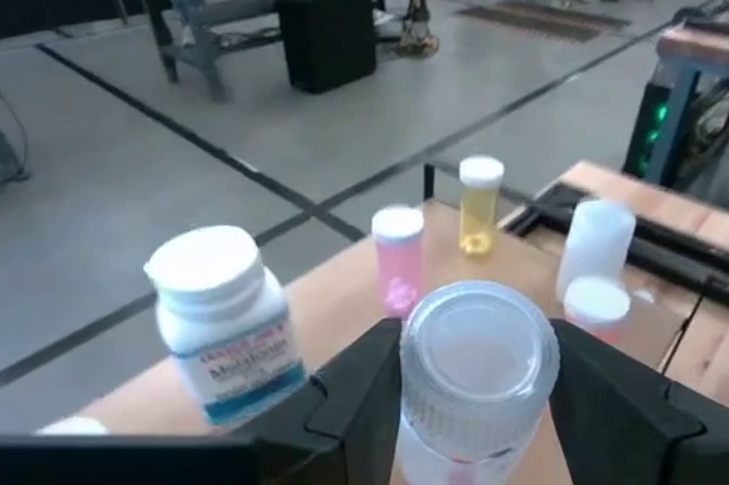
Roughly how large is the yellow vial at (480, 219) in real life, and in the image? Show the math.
Real size ≈ 6.4 cm
Edge pixels: (480, 254), (482, 157)
Size in the image = √((482 - 480)² + (254 - 157)²) = 97 px
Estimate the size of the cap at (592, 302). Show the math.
Real size ≈ 2.7 cm
Edge pixels: (563, 302), (629, 302)
Size in the image = 629 - 563 = 66 px
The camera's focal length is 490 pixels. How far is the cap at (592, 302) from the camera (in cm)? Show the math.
Distance from the camera = focal length × real size / size in the image = 490 × 2.7 / 66 = 20.0 cm
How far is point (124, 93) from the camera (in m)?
3.155
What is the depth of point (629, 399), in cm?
6.9
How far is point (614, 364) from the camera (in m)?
0.081
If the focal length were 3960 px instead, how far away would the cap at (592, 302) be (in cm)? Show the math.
Distance from the camera = focal length × real size / size in the image = 3960 × 2.7 / 66 = 162.0 cm
